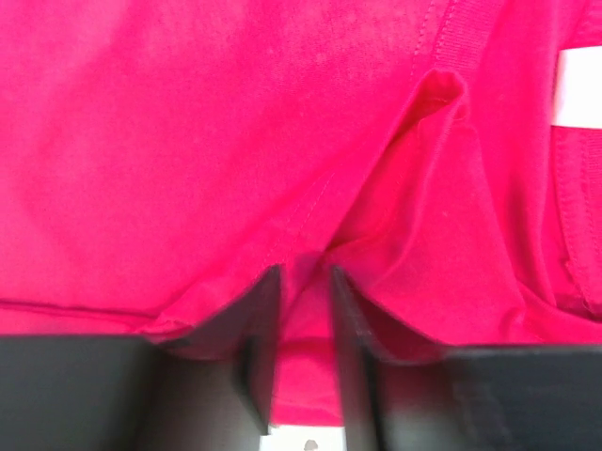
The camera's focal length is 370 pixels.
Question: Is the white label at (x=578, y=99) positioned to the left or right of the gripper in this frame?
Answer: Right for the white label at (x=578, y=99).

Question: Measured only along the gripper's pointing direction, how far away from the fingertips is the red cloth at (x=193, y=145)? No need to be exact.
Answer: 5 centimeters along the approach axis.

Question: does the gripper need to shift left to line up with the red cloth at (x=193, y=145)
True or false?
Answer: true

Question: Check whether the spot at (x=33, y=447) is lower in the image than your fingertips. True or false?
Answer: True.

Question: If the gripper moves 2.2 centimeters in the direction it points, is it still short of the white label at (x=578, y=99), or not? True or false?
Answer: true

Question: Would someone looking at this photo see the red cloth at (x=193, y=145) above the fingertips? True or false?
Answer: True.

